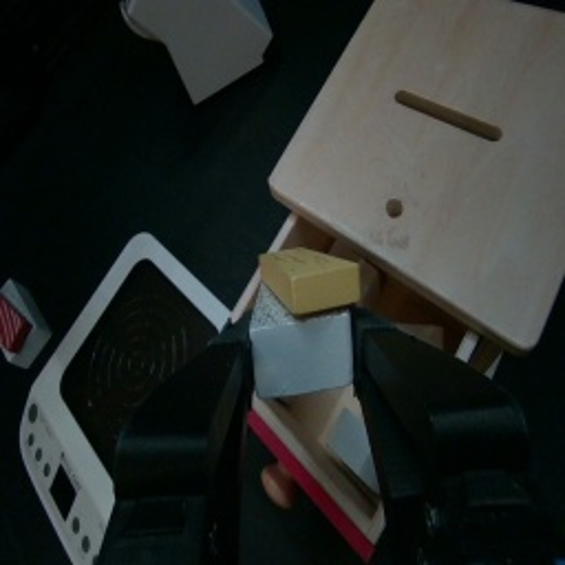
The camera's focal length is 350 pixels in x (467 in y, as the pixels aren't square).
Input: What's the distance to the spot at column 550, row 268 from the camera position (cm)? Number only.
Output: 10.7
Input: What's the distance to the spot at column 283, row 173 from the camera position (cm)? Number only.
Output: 14.6
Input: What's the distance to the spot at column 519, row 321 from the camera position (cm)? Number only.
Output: 10.5
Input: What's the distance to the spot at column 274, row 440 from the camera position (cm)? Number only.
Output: 14.1
